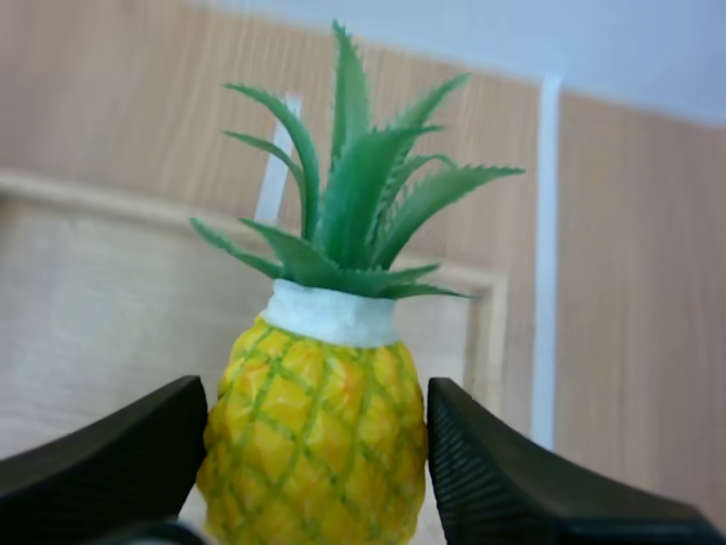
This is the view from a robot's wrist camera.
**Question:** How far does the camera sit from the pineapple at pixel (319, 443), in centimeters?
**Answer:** 9.2 cm

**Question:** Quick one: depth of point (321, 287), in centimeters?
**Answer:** 10.3 cm

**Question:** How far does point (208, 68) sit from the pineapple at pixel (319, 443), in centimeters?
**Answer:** 25.0 cm

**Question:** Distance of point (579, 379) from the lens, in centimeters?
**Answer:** 24.3 cm

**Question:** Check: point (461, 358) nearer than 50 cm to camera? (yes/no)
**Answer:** yes

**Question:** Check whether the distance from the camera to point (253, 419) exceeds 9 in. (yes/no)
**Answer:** no

